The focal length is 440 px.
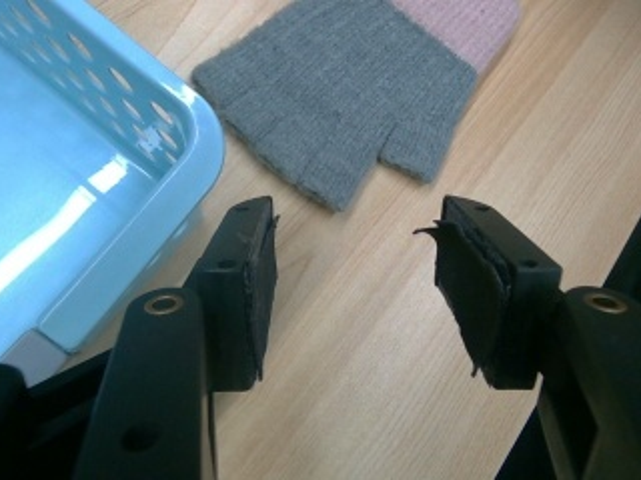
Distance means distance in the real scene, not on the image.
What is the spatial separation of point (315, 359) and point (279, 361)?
0.015 meters

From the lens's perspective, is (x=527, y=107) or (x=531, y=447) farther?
(x=527, y=107)

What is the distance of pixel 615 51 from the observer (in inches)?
9.92

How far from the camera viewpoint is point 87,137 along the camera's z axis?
186mm

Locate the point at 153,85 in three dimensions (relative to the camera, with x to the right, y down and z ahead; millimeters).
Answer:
(-43, -40, 112)

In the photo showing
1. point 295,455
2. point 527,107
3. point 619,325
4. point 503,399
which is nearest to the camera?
point 619,325

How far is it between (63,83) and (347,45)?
5.05 inches

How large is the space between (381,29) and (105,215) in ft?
0.532

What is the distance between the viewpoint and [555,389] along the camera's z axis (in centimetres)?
7.2

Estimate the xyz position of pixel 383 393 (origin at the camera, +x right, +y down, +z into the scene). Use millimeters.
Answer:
(27, 66, 187)

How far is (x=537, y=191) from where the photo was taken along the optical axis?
22.2cm

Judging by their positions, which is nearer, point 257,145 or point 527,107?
point 257,145

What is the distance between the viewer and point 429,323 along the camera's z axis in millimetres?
197

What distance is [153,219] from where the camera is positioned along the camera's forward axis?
104mm

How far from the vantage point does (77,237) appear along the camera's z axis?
0.583ft

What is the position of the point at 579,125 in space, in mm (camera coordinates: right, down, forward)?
(143, -64, 236)

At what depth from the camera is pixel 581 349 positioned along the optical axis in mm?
64

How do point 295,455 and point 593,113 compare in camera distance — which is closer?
point 295,455

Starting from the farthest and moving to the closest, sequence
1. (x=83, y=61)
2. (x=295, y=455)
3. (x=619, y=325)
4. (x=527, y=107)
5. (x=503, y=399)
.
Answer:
(x=527, y=107) > (x=503, y=399) > (x=295, y=455) > (x=83, y=61) > (x=619, y=325)

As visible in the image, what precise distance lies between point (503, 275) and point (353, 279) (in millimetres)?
118

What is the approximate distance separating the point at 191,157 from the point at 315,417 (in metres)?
0.122

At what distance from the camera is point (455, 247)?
9.9 centimetres

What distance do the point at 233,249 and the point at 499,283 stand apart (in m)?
0.052
